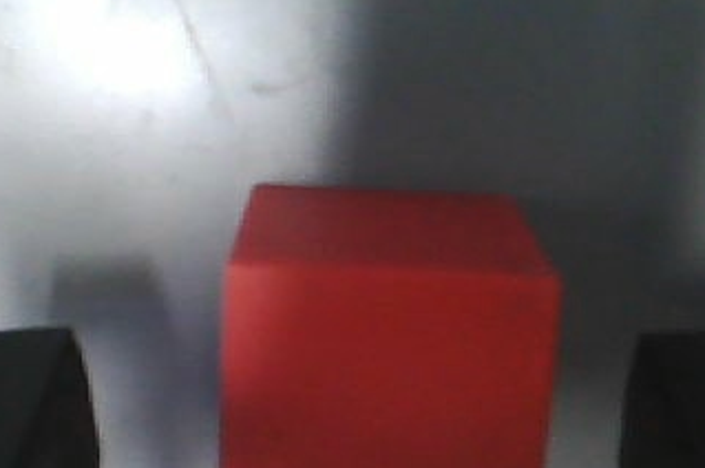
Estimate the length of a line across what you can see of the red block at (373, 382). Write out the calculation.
Physical size: about 3.7 cm
Opposite edges: (223, 375), (552, 391)
Apparent size = sqrt((552 - 223)^2 + (391 - 375)^2) = 329 px
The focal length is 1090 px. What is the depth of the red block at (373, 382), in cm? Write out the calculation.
Distance = focal length * physical size / apparent size = 1090 * 3.7 / 329 = 12.3 cm
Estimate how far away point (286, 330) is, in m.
0.12
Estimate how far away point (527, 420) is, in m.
0.12
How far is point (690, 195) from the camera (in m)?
0.15
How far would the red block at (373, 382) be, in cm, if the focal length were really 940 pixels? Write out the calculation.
Distance = focal length * physical size / apparent size = 940 * 3.7 / 329 = 10.6 cm
